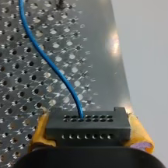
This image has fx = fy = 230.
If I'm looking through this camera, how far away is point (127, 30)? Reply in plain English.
That's 35.1 cm.
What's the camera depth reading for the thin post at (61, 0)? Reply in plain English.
Estimated at 33.4 cm.
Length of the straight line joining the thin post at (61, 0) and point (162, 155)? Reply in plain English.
My estimate is 26.8 cm.
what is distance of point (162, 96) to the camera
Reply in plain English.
34.9 cm from the camera.
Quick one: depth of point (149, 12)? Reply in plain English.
The depth is 35.7 cm.
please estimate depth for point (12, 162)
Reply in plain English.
Looks like 31.5 cm.
